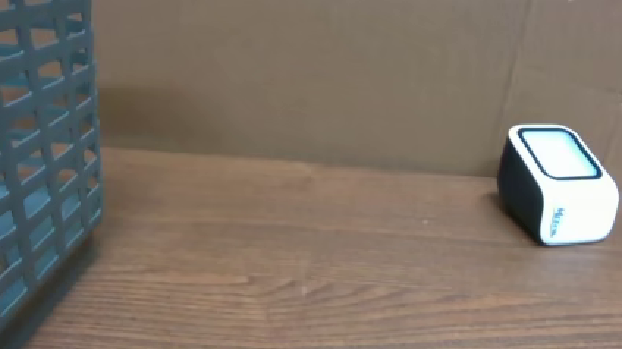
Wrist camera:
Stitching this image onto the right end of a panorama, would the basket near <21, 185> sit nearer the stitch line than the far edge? Yes.
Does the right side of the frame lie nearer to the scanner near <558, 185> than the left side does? Yes.
